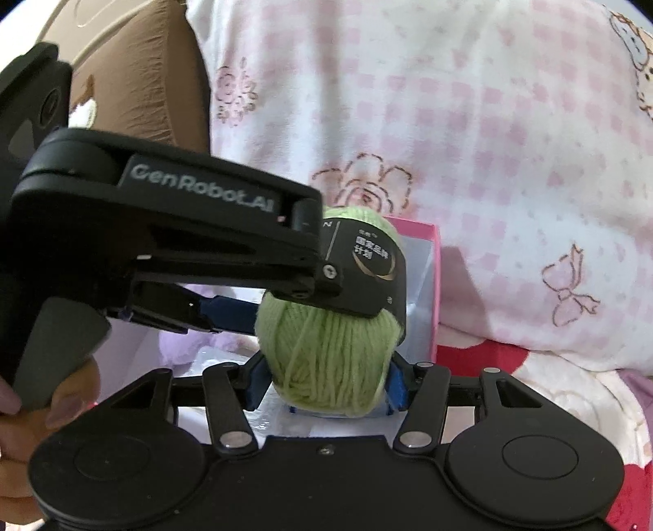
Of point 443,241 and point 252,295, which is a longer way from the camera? point 252,295
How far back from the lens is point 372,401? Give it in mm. 119
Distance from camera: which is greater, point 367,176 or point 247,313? point 367,176
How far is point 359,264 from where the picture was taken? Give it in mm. 121
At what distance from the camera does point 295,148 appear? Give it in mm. 261
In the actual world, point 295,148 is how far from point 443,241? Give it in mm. 157
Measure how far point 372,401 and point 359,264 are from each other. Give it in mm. 56
